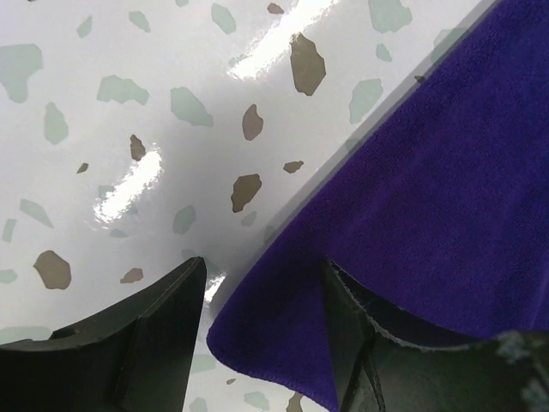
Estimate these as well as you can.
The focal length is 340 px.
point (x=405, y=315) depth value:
85 mm.
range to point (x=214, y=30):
128 mm.
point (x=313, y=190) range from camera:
152 mm.
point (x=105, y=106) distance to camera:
130 mm.
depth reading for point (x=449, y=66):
139 mm.
